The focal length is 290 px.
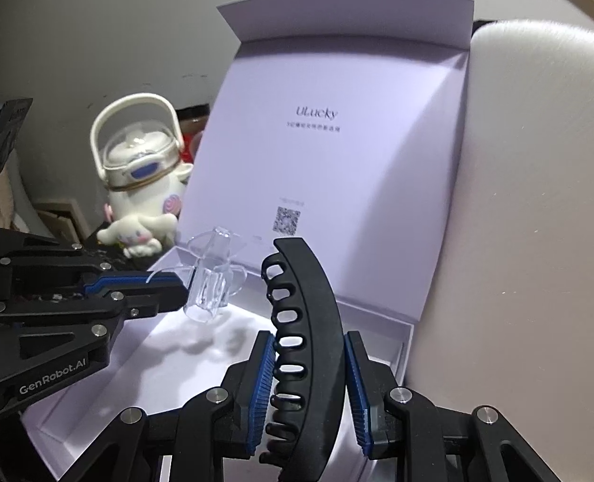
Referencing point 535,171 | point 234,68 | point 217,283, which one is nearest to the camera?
point 535,171

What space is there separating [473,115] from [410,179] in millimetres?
64

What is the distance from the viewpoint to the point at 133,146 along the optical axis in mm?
234

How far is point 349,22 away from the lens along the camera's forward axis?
196 millimetres

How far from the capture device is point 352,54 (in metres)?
0.209

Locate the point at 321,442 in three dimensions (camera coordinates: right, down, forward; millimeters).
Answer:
(8, 73, 88)

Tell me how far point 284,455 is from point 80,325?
97 mm

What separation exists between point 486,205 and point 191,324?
0.835 ft

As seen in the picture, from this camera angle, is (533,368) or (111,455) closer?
(111,455)

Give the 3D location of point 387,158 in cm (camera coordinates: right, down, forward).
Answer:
(6.3, -5.9, 19.3)

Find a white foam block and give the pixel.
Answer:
(565,247)

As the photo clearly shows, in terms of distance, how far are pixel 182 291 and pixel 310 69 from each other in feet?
0.670

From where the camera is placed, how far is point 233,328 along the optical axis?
0.249m

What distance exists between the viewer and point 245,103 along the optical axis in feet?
0.800

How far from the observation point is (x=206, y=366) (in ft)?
0.721

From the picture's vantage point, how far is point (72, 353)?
79 millimetres

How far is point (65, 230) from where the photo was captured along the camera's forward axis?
2.548 feet

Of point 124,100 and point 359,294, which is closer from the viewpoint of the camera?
point 359,294
